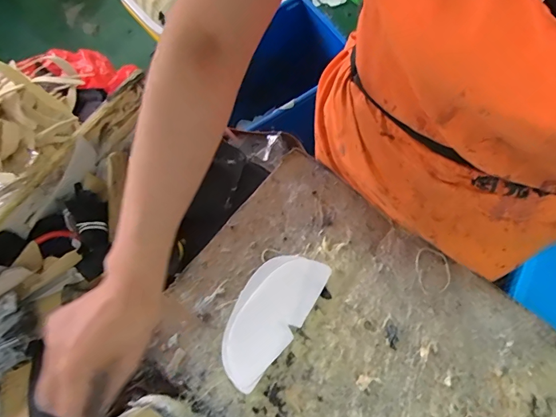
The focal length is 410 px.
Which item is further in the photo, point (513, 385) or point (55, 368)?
point (513, 385)

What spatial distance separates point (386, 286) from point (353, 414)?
0.152m

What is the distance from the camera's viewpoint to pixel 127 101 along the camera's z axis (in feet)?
1.836

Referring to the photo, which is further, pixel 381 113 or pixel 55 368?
pixel 381 113

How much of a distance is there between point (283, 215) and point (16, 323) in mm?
336

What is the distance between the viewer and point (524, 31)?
168 millimetres

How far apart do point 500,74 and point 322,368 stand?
1.251ft

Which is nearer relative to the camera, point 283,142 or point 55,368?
point 55,368

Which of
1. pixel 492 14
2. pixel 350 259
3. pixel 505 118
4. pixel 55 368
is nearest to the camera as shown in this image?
pixel 492 14

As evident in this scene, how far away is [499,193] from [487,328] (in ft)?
0.688

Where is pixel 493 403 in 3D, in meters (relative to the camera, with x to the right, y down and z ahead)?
(0.247, 0.222, 0.451)

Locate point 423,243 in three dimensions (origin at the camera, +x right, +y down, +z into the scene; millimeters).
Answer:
(188, 45, 514)

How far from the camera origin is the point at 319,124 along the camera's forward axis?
1.637ft

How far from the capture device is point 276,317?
0.486m

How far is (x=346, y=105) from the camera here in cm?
41.9

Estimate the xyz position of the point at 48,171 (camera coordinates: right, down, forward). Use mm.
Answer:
(-286, -46, 520)

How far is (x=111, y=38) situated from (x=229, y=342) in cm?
155.3

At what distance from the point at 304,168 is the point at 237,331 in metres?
0.230

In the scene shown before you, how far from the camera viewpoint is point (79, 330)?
1.045 ft

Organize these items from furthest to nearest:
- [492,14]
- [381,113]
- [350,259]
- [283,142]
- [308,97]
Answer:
[308,97] > [283,142] > [350,259] > [381,113] > [492,14]

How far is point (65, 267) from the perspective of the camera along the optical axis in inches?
21.30

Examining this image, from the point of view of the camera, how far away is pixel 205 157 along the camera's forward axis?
0.369m

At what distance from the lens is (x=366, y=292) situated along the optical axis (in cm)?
49.8
